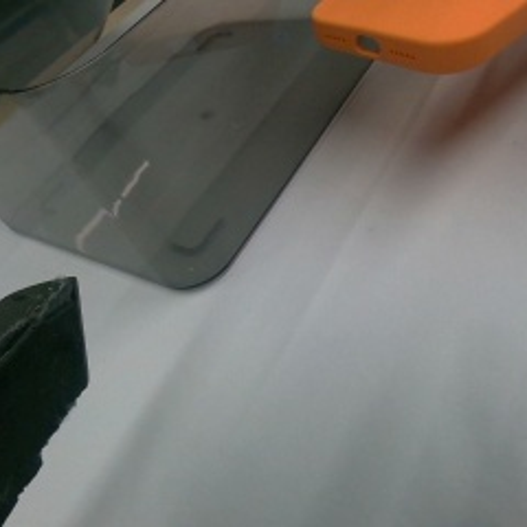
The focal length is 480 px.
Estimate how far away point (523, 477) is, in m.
0.124
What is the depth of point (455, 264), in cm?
17.1
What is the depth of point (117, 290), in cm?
21.5
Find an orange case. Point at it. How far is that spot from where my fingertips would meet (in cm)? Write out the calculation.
Where the fingertips would meet: pixel (315, 291), depth ≈ 11.2 cm
Orange case: pixel (429, 36), depth ≈ 14.8 cm
Ahead = object depth − fingertip depth = 14.8 − 11.2 = 3.6 cm
Right of the fingertips ≈ 3.9 cm
Down from the fingertips ≈ -7.8 cm
Straight-line distance = √(ahead² + right² + down²) = √(3.6² + 3.9² + (-7.8)²) = 9.4 cm
